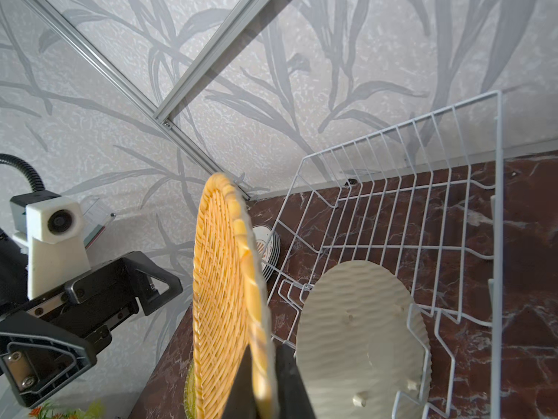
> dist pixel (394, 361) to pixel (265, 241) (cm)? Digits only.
40.6
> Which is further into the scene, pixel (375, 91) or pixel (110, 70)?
pixel (110, 70)
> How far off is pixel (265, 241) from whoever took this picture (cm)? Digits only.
63.8
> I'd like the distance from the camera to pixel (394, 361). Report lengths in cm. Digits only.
27.1
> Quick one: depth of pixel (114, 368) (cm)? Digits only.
68.0
